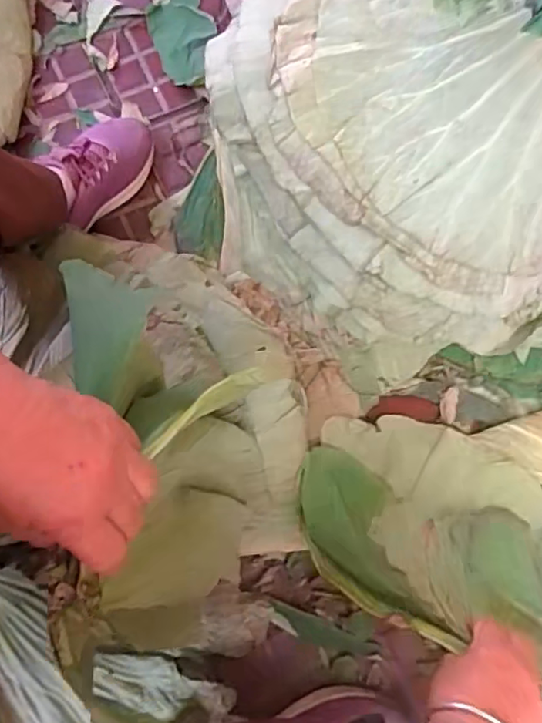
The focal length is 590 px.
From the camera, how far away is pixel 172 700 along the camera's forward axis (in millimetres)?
624

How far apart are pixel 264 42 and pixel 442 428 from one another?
0.459 m

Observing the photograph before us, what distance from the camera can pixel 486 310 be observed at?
60.8 cm

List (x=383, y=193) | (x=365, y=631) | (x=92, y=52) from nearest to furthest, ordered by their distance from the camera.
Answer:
(x=383, y=193), (x=365, y=631), (x=92, y=52)

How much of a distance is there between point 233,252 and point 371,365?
203 mm

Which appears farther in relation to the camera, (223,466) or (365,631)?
(365,631)

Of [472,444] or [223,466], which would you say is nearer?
[223,466]

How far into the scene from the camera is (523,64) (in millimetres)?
523

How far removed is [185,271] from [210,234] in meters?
0.074

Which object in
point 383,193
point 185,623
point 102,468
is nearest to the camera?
point 102,468

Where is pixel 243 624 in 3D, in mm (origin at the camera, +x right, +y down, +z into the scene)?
(-33, 270, 635)

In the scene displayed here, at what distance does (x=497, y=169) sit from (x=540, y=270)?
0.108 meters

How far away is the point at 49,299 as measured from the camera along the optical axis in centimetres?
59.8

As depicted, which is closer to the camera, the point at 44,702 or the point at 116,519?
the point at 116,519

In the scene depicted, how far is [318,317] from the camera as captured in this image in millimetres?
657

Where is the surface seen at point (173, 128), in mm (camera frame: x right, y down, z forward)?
(-131, -308, 750)

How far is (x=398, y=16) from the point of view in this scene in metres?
0.551

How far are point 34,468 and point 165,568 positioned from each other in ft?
0.718

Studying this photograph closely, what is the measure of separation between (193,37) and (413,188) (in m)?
0.413

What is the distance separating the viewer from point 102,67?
761mm

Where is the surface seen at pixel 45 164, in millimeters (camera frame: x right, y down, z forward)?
(-245, -213, 607)

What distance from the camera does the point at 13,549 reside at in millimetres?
535

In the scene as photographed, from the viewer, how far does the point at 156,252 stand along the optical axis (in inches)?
25.75
